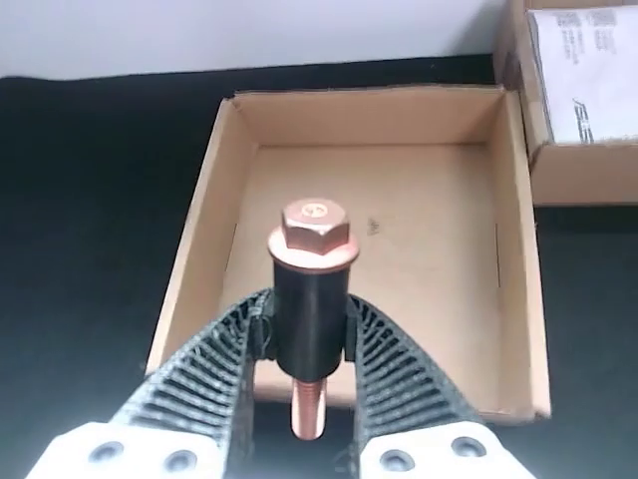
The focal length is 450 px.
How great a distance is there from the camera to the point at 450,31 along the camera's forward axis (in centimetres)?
30.8

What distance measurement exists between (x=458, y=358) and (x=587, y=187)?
111 millimetres

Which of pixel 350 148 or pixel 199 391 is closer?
pixel 199 391

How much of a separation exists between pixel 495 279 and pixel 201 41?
26.8 cm

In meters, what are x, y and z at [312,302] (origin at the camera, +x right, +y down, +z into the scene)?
(-0.001, 0.016, 0.107)

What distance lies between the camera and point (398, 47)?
325mm

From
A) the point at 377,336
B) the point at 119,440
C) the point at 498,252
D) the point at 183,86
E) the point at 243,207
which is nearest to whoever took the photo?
the point at 119,440

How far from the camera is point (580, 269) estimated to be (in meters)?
0.23

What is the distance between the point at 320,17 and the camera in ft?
1.02

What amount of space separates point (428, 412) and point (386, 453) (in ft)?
0.05

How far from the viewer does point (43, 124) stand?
0.38 meters

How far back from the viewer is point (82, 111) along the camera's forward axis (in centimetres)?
37.8

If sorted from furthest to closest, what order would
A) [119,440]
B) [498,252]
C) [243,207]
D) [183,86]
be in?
[183,86] → [243,207] → [498,252] → [119,440]

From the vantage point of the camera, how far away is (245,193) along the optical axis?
30.0cm

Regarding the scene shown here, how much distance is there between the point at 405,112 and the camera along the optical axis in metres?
0.27

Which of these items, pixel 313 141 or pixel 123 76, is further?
pixel 123 76

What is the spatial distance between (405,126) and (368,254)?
0.274 feet

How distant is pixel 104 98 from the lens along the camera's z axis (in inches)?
14.94

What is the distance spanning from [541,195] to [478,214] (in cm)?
3.4

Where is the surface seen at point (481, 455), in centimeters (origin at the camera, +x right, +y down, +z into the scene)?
(2.8, 3.7, 7.6)

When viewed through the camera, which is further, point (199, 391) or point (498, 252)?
point (498, 252)

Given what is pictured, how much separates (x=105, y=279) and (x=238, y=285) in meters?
0.09

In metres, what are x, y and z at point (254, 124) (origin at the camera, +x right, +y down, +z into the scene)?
(-0.041, -0.072, 0.300)
